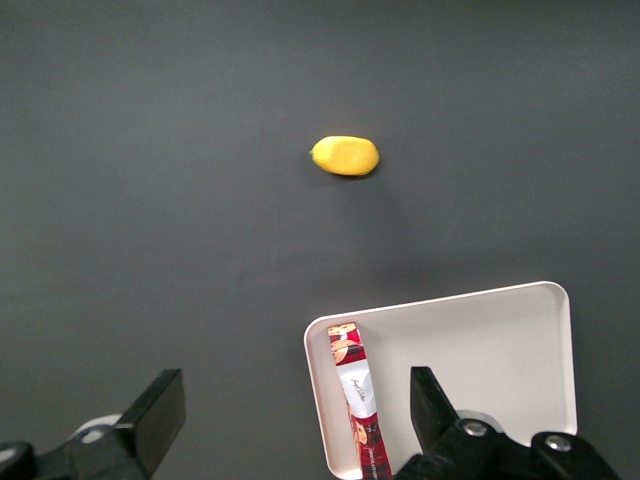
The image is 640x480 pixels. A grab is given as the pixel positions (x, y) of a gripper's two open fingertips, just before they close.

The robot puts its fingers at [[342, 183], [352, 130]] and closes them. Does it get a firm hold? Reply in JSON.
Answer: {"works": true}

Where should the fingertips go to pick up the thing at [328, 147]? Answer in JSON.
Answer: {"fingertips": [[344, 182], [347, 130]]}

